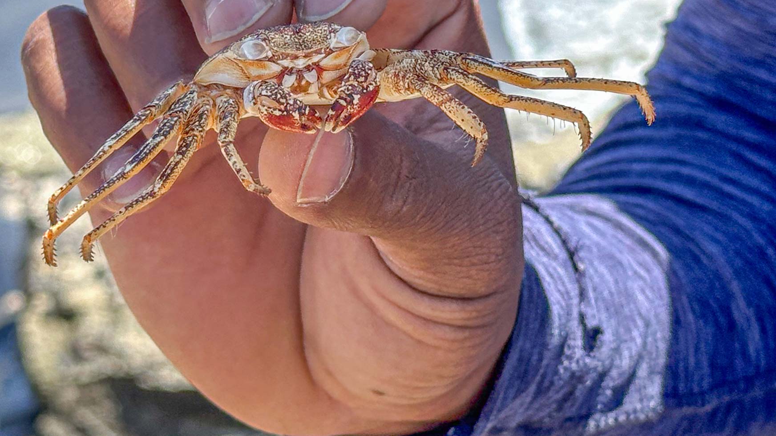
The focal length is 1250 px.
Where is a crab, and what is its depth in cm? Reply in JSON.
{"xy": [301, 94], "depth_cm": 21.0}
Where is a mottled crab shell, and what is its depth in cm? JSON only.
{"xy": [283, 54], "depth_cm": 20.6}
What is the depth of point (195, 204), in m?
0.236
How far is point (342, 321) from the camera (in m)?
0.225
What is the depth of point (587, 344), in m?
0.228
